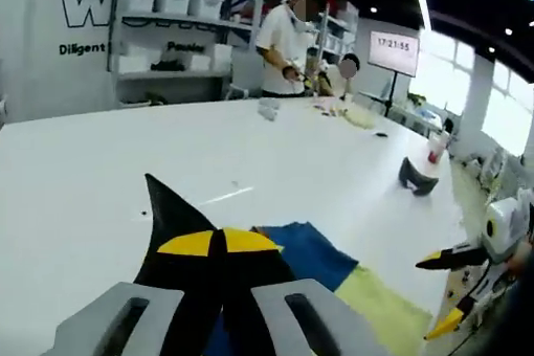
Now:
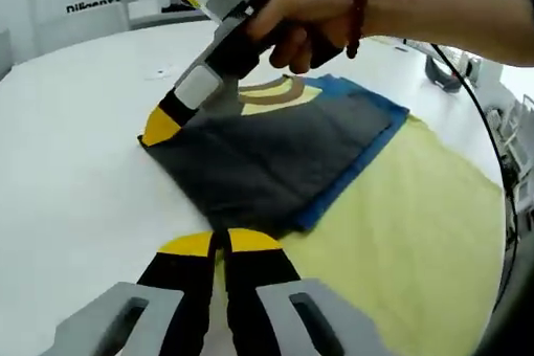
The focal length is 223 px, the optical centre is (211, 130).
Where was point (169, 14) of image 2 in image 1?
[157, 72]
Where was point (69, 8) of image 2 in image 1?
[62, 48]
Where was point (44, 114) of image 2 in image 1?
[43, 244]
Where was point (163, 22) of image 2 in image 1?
[151, 77]
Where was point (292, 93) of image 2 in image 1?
hidden
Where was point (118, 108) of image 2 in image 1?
[111, 261]
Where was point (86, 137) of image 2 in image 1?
[90, 291]
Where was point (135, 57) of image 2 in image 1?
[120, 173]
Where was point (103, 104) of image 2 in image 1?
[96, 251]
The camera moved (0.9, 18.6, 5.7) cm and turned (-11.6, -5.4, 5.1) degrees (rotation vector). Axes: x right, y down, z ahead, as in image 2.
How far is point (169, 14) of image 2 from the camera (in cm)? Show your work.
Same point in image 1: (157, 72)
Lens distortion: too large to triangulate
Depth ~ 183.2 cm
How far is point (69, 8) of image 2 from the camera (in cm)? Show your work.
Same point in image 1: (62, 48)
Lens distortion: too large to triangulate
Depth ~ 176.1 cm
